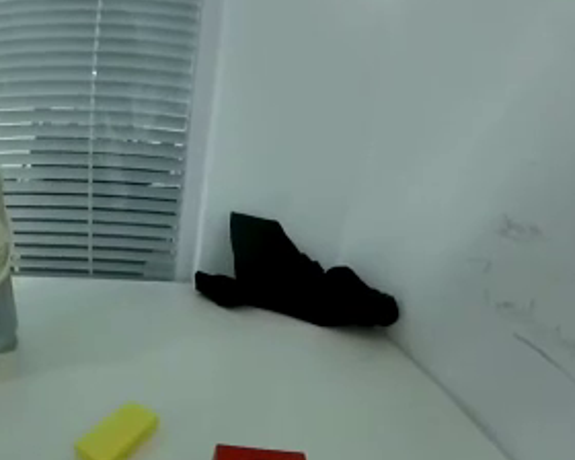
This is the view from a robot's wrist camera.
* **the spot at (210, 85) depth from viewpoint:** 18 inches
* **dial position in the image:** not found
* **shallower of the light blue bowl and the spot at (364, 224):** not in the image
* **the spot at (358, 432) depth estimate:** 10 inches
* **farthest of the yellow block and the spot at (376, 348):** the spot at (376, 348)
